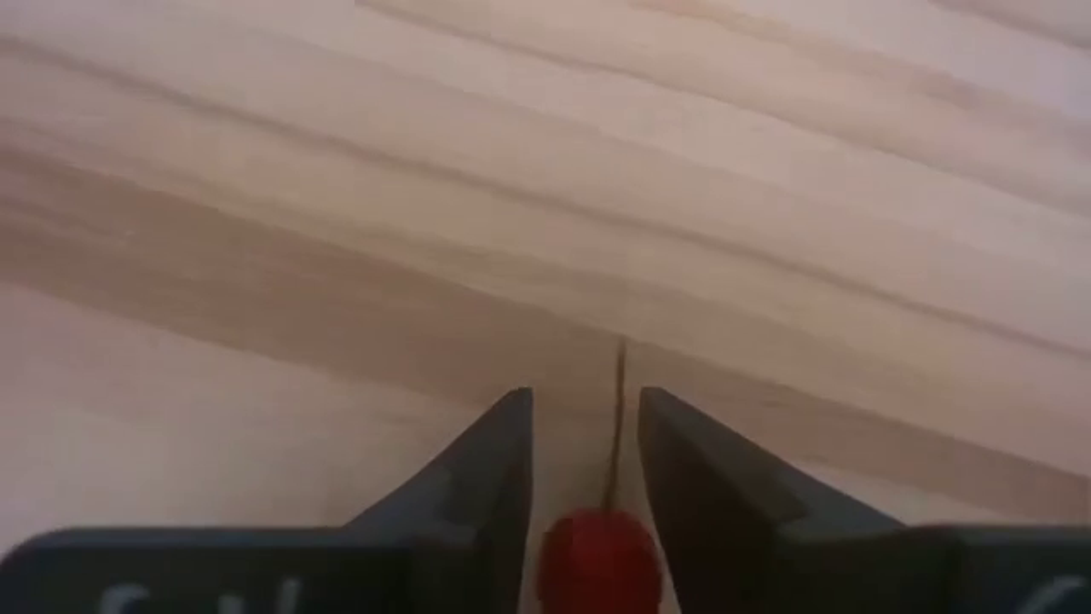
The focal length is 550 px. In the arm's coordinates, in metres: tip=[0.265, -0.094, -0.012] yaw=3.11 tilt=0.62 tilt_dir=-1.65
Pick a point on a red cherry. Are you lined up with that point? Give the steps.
Red cherry: pixel (588, 560)
Going straight down, the gripper lands at: (591, 405)
Gap right in the image ≈ -0.002 m
Gap up in the image ≈ -0.028 m
Image right, in the arm's axes = (cos(yaw), sin(yaw)) = (cos(3.11), sin(3.11)) = (-1.000, 0.032)
Image up, in the arm's axes = (-sin(yaw), cos(yaw)) = (-0.032, -1.000)
Move = gap right × image right + gap up × image up = -0.002 × (-1.000, 0.032) + (-0.028) × (-0.032, -1.000) = (0.003, 0.028) m
New position = tip + move = (0.265, -0.094) + (0.003, 0.028) = (0.268, -0.066) m
Length of the move = √(0.003² + 0.028²) = 0.028 m
Lined up (within 0.02 m)? 0.028 ≥ 0.02, so no
